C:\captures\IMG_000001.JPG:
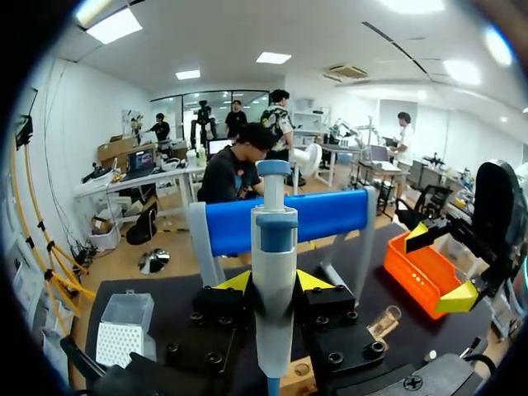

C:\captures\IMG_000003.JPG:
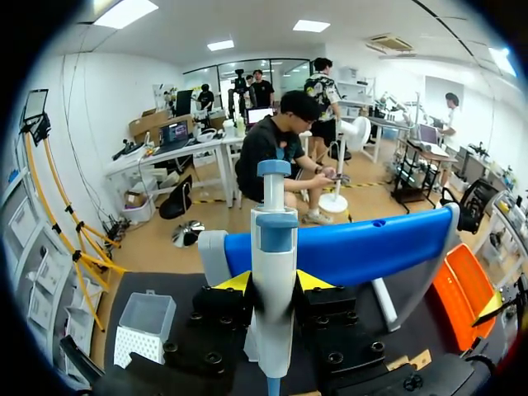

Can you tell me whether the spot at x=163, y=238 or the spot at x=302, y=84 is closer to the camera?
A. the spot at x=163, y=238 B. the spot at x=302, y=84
A.
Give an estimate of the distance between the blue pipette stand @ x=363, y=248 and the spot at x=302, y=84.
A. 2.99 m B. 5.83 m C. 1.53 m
B.
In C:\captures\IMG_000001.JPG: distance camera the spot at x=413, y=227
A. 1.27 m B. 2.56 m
A.
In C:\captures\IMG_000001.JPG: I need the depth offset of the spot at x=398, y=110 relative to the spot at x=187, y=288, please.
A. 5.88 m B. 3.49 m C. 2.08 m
B.
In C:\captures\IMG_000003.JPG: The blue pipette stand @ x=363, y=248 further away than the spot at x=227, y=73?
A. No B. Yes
A.
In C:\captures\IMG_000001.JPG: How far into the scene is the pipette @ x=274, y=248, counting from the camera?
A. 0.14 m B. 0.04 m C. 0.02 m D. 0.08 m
D.
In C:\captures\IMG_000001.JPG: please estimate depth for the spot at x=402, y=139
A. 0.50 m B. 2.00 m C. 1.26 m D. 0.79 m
B.
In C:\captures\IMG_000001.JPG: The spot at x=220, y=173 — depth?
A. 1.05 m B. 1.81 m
A.
